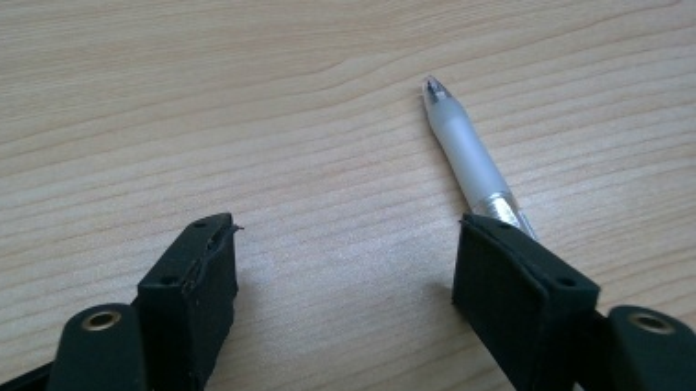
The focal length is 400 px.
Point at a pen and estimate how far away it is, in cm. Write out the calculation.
Pixel: (485, 191)
Opposite edges: (454, 173), (488, 154)
Span in the image = sqrt((488 - 454)^2 + (173 - 154)^2) = 39 px
True span: about 1.1 cm
Distance from the camera = focal length * true span / span in the image = 400 * 1.1 / 39 = 11.3 cm
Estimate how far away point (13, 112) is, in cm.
14.0
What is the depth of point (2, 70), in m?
0.151
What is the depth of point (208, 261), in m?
0.075
